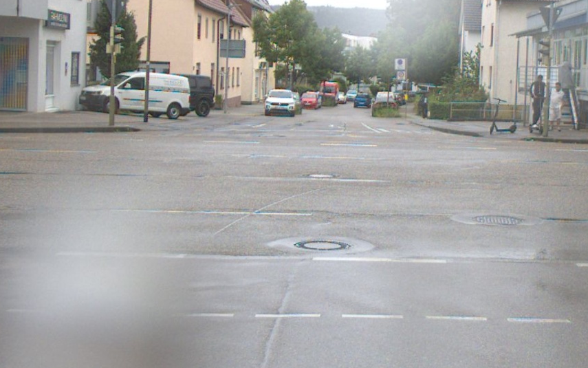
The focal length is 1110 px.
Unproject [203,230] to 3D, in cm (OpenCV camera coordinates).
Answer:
(-117, 58, 1466)

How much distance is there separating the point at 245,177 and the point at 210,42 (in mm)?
53173

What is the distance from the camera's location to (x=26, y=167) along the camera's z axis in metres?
22.3

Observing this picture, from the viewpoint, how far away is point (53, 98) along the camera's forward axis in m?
44.0

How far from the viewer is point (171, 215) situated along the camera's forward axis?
15.8 m

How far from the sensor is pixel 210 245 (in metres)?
13.6

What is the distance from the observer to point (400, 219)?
1579 cm

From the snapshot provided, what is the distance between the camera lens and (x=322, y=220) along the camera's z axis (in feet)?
50.9

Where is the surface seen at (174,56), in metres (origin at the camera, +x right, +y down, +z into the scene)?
(-7.09, -7.24, 66.35)

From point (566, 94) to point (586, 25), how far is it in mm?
6477

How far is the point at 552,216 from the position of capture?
16053mm

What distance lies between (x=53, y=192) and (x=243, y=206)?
333 cm

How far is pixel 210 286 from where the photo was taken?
10.8 meters

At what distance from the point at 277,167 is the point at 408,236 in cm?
853

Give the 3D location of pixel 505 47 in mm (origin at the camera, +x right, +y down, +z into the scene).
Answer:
(14221, -8708, 73486)

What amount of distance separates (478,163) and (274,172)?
4924 millimetres

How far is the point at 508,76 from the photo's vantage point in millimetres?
73699

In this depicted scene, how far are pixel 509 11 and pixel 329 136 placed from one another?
44396 millimetres
